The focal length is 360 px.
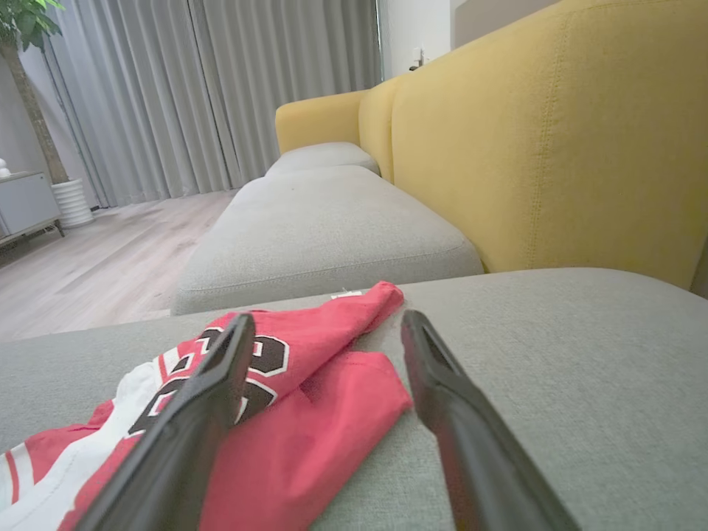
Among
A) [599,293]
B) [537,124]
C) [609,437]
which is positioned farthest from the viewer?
[537,124]

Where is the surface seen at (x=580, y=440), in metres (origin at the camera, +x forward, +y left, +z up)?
(0.209, -0.130, -0.101)

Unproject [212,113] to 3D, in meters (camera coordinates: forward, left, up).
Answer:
(3.321, 1.291, 1.389)

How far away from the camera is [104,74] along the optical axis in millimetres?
3107

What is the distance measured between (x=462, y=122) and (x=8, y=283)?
7.441ft

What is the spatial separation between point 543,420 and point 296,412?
0.498 feet

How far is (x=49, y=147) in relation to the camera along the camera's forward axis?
104.67 inches

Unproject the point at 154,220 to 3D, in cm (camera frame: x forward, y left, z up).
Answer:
(268.4, 152.2, 34.9)

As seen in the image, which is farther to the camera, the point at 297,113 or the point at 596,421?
the point at 297,113

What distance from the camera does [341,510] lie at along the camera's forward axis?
17.7 centimetres

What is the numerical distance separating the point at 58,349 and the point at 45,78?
3945 millimetres

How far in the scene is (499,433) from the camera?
0.067 m

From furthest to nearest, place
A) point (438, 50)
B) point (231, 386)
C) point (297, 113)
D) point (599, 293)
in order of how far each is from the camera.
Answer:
1. point (297, 113)
2. point (438, 50)
3. point (599, 293)
4. point (231, 386)

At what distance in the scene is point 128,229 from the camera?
98.49 inches

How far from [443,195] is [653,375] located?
2.255 feet

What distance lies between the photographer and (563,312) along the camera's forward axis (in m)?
0.343

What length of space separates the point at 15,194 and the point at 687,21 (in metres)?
3.058

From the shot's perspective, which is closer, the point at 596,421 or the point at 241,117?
the point at 596,421

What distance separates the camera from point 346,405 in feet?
0.713

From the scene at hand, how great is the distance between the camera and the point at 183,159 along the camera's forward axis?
3.434 m

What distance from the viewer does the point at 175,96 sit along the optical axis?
3240 mm

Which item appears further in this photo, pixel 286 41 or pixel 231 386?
pixel 286 41

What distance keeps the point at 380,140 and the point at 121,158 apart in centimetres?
288.1
